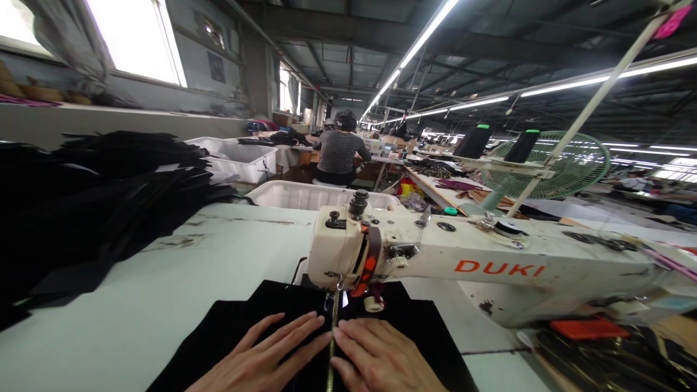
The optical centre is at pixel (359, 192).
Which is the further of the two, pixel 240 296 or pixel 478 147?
pixel 478 147

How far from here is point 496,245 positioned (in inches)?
7.24

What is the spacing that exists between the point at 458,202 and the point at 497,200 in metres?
0.195

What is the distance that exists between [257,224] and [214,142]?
1.744 m

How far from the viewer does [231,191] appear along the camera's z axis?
1.824ft

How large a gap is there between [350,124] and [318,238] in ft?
4.955

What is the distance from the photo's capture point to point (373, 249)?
123 millimetres

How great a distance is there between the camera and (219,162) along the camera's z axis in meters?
1.308

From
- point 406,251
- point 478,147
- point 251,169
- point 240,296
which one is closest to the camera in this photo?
point 406,251

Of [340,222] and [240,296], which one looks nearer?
[340,222]

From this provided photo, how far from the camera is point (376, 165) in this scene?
7.487 feet

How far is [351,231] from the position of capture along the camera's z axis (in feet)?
0.535

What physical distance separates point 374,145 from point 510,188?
1391 mm

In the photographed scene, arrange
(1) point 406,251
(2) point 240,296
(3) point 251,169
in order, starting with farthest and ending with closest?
1. (3) point 251,169
2. (2) point 240,296
3. (1) point 406,251

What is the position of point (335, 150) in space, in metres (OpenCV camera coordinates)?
(-0.188, -0.443, 1.355)

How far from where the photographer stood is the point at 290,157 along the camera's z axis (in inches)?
68.44

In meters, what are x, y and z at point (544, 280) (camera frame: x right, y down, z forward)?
(0.223, 0.141, 0.205)

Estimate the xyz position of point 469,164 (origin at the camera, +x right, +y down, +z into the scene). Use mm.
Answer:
(309, -105, 479)

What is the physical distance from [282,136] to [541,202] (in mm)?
2944

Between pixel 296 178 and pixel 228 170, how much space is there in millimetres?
912

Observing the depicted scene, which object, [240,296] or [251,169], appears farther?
[251,169]

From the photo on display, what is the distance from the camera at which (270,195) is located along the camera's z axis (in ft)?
3.369

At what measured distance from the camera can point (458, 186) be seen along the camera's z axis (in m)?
1.296
